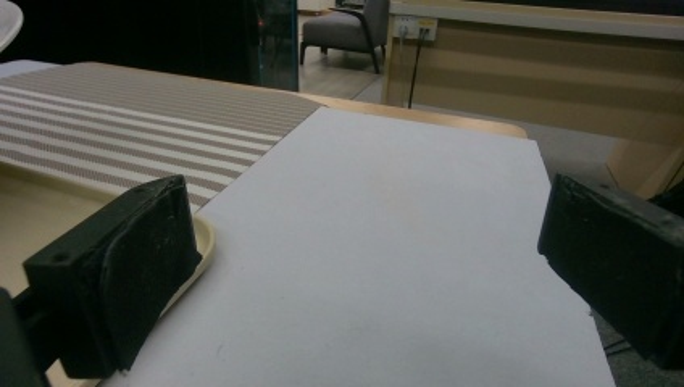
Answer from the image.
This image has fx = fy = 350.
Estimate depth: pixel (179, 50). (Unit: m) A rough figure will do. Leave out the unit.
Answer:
1.4
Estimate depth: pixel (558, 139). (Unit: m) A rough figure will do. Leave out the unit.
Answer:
2.2
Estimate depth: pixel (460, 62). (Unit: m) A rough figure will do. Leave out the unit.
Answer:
1.4
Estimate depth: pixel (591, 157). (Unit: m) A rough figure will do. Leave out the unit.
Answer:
2.0
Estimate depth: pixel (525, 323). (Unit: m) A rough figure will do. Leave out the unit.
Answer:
0.2
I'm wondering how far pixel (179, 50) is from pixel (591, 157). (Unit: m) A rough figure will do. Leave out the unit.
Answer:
2.2
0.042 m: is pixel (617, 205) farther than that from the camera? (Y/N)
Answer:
Y
